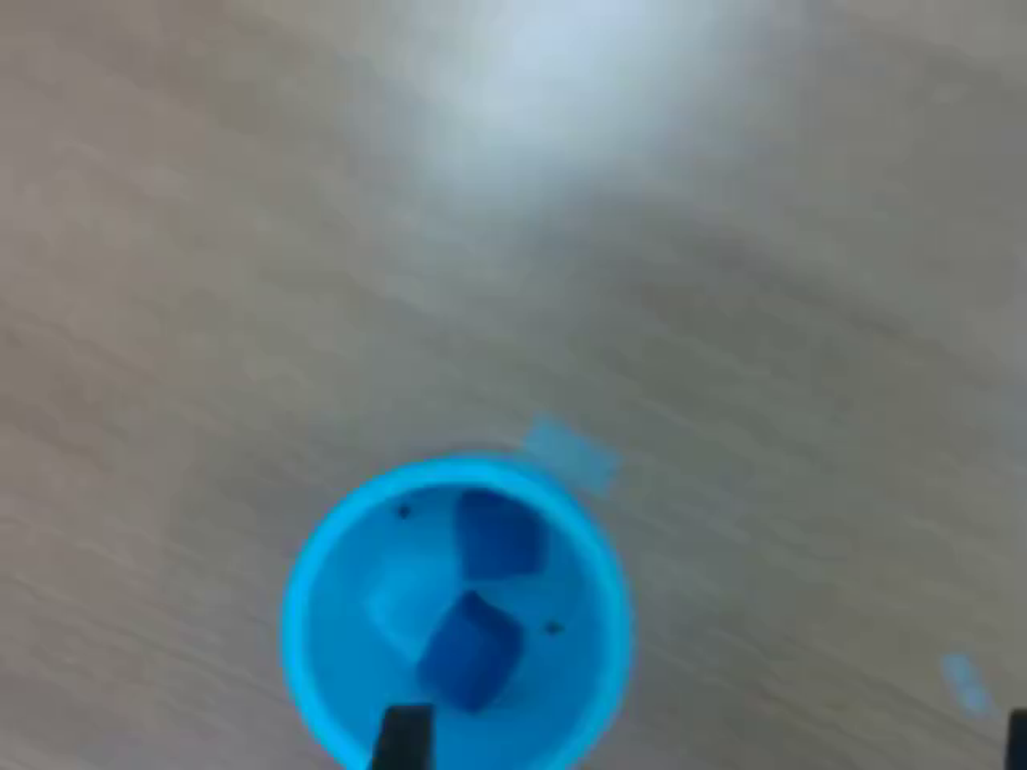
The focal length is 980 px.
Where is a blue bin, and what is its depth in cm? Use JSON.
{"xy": [329, 554], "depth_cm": 28.1}
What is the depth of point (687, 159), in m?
0.325
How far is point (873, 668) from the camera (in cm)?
34.3
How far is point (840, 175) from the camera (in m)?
0.323
